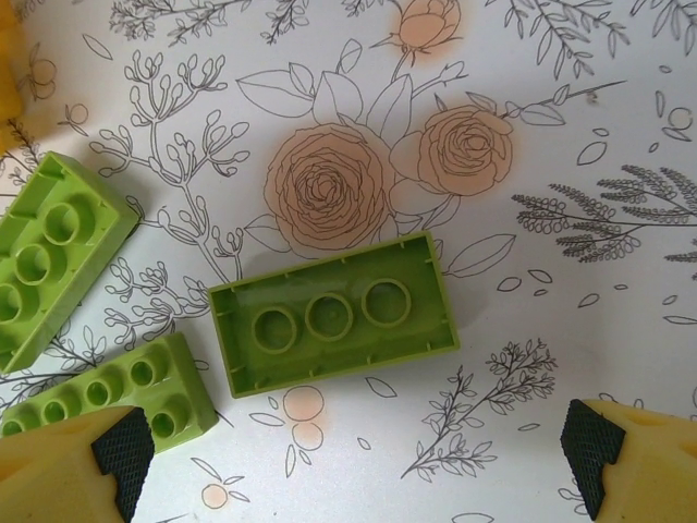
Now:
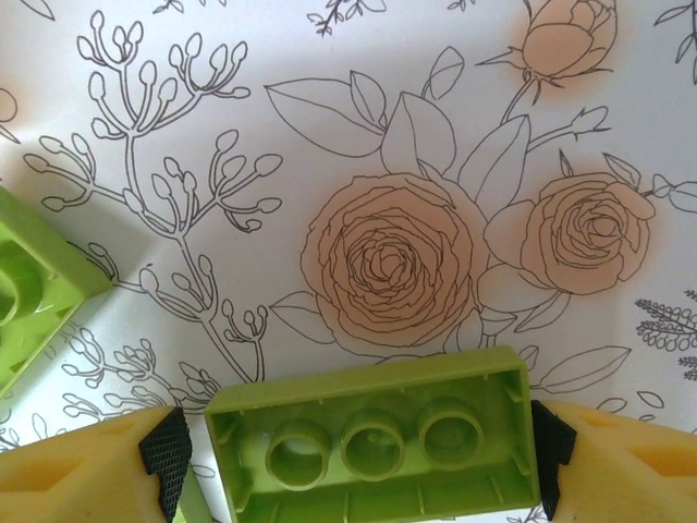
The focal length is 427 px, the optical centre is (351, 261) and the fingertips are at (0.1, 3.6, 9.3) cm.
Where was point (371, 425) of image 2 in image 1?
[325, 294]
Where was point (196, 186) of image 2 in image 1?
[194, 149]
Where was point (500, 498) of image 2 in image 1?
[428, 347]
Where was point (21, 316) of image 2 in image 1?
[79, 238]
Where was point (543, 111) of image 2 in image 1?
[419, 70]
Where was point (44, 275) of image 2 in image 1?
[95, 207]
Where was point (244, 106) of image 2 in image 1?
[224, 94]
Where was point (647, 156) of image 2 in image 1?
[497, 90]
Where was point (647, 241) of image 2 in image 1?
[511, 150]
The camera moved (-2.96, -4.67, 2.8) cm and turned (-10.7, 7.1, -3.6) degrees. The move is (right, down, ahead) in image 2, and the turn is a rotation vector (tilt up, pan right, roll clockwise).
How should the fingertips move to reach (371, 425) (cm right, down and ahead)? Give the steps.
Match in image 1: (325, 294)
Lens distortion: small
With the camera's turn undone = (325, 294) rotated by (10.7, -7.1, 3.6) degrees = (271, 210)
Disparity in y = 210 - 425 = -215 px
Pixels from centre = 210 - 261 = -51 px
Depth = (focal length * move down - pixels from centre * move ahead) / disparity = (427 * (-4.67) - (-51) * 2.8) / (-215) = (-1994.09 - (-142.8)) / (-215) = -1851.29 / (-215) = 8.6 cm
Right of the camera = (x - centre x) * depth / focal length = (371 - 351) * 8.6 / 427 = 0.4 cm
Down from the camera = (y - centre y) * depth / focal length = (425 - 261) * 8.6 / 427 = 3.3 cm
From the fingertips = (right, down, depth) - fingertips = (0.4, 3.3, 8.6) - (0.1, 3.6, 9.3) = (0.3, -0.3, -0.7) cm
Between the fingers? yes
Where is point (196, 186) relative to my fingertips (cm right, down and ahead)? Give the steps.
Match in image 1: (194, 149)
Lens distortion: small
With the camera's turn undone = (194, 149) rotated by (10.7, -7.1, 3.6) degrees = (127, 35)
Disparity in y = 35 - 186 = -151 px
Pixels from centre = 35 - 261 = -226 px
Depth = (focal length * move down - pixels from centre * move ahead) / disparity = (427 * (-4.67) - (-226) * 2.8) / (-151) = (-1994.09 - (-632.8)) / (-151) = -1361.29 / (-151) = 9.0 cm
Right of the camera = (x - centre x) * depth / focal length = (196 - 351) * 9.0 / 427 = -3.3 cm
Down from the camera = (y - centre y) * depth / focal length = (186 - 261) * 9.0 / 427 = -1.6 cm
From the fingertips = (right, down, depth) - fingertips = (-3.3, -1.6, 9.0) - (0.1, 3.6, 9.3) = (-3.4, -5.2, -0.3) cm
Between the fingers? no
